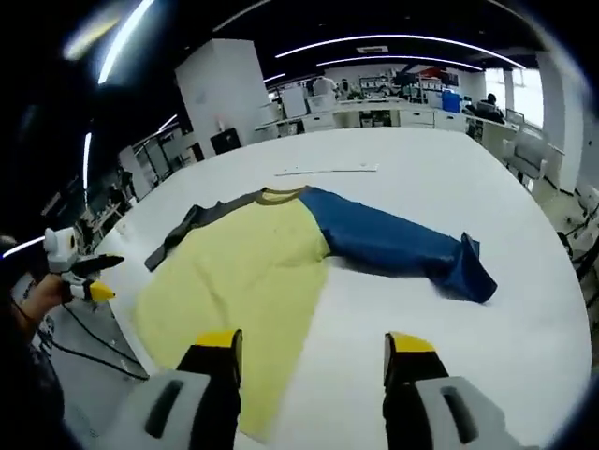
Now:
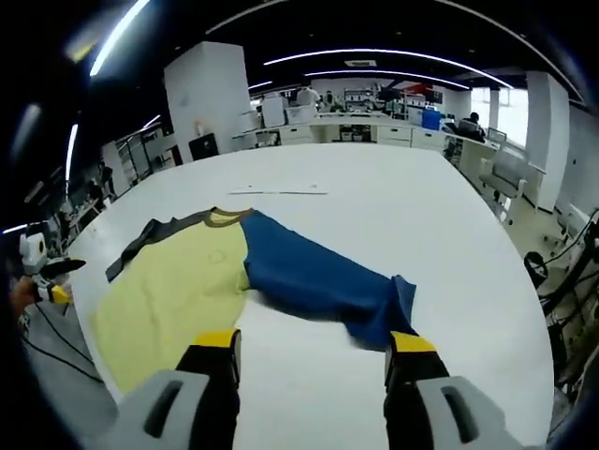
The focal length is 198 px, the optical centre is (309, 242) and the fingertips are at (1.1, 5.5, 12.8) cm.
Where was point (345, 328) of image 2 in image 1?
[430, 282]
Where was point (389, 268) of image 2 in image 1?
[451, 229]
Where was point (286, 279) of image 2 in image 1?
[369, 242]
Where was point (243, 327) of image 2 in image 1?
[330, 292]
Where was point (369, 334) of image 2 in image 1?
[452, 285]
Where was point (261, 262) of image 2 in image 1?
[337, 230]
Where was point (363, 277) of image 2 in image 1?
[434, 237]
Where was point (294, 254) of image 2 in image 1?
[367, 221]
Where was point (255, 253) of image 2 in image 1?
[327, 224]
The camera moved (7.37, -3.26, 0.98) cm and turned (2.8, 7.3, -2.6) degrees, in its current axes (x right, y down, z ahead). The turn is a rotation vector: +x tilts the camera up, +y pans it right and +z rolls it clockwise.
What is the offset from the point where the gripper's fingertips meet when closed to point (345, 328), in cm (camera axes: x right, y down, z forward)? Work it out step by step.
In image 1: (430, 282)
Lens distortion: too large to triangulate
Depth by eye: about 20.5 cm
Right of the camera: about 4.1 cm
Down from the camera: about 9.7 cm
Offset = (right, down, depth) - fingertips = (4.1, 9.7, 20.5) - (1.1, 5.5, 12.8) = (3.0, 4.2, 7.7) cm
Between the fingers? no
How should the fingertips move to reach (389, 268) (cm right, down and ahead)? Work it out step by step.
In image 1: (451, 229)
Lens distortion: too large to triangulate
Depth by eye: about 26.4 cm
Right of the camera: about 11.4 cm
Down from the camera: about 3.7 cm
Offset = (right, down, depth) - fingertips = (11.4, 3.7, 26.4) - (1.1, 5.5, 12.8) = (10.3, -1.8, 13.6) cm
Between the fingers? no
